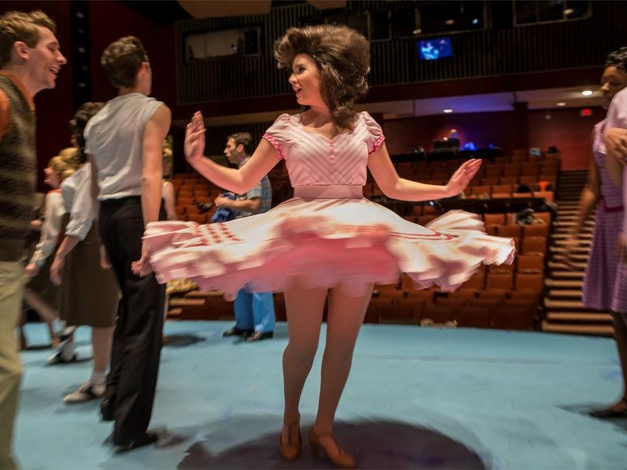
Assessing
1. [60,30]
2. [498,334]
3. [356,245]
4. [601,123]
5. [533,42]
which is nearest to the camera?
[356,245]

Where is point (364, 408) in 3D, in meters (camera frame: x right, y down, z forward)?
(0.22, 0.76, 2.28)

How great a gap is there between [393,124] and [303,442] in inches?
365

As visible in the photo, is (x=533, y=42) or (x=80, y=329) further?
(x=533, y=42)

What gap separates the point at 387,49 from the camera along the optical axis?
11527 millimetres

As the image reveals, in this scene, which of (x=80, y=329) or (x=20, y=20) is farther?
(x=80, y=329)

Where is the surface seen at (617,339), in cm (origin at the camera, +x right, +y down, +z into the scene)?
(130, 45, 225)

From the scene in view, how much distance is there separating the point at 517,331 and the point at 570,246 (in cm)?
223

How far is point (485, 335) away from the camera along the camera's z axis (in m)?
3.95

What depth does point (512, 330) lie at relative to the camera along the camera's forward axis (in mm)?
4151

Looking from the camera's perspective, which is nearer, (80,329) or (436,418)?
(436,418)

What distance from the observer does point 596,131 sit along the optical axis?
2.18 metres

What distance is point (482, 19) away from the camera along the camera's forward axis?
1119cm

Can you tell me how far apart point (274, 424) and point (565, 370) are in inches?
68.2

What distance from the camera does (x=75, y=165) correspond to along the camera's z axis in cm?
291

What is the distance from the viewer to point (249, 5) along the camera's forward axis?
29.3 ft

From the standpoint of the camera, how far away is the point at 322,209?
161cm

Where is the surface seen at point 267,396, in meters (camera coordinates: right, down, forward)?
(-0.22, 0.76, 2.47)

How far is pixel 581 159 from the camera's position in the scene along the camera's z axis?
13.9 metres

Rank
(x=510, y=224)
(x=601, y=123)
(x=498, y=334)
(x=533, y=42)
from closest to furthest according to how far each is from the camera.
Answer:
(x=601, y=123), (x=498, y=334), (x=510, y=224), (x=533, y=42)

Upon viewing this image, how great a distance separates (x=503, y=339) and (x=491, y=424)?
186cm

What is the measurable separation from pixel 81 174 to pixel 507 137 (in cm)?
1207

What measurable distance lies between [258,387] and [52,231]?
4.84 ft
